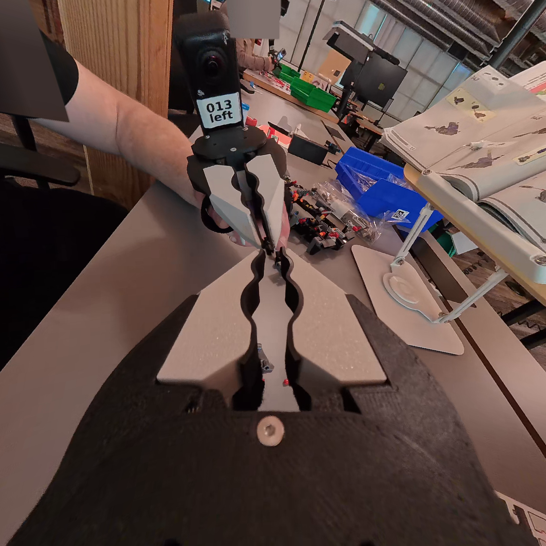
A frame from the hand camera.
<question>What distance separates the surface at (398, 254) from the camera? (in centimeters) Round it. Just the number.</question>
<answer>46</answer>
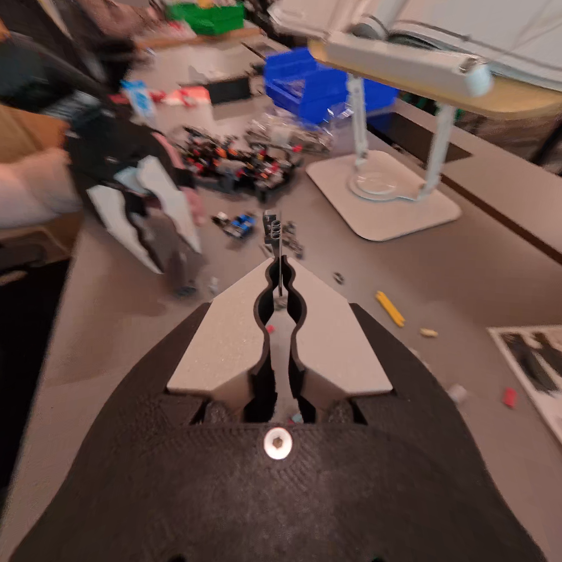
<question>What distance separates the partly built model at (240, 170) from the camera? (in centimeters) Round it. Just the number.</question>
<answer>39</answer>
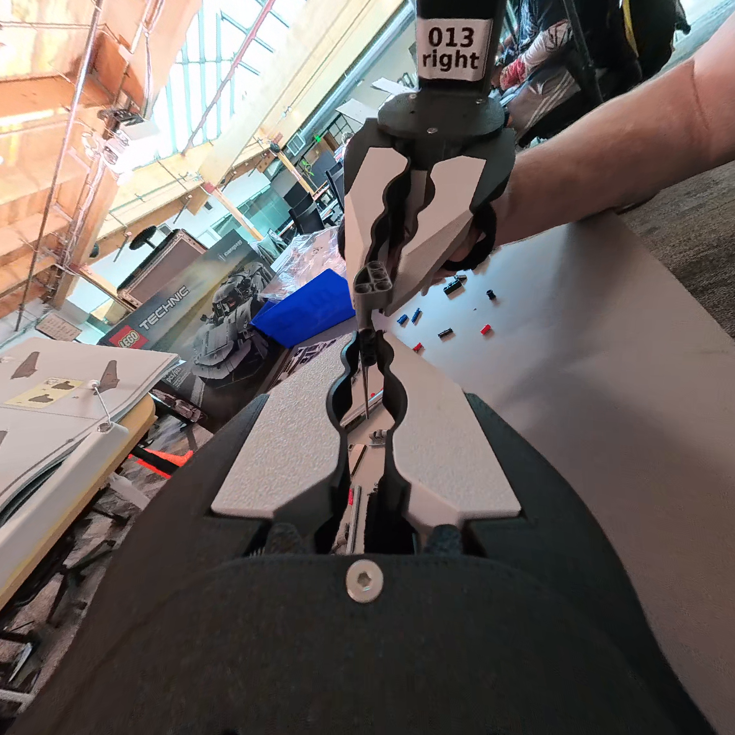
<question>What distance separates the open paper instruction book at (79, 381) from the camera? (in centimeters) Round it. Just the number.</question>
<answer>35</answer>
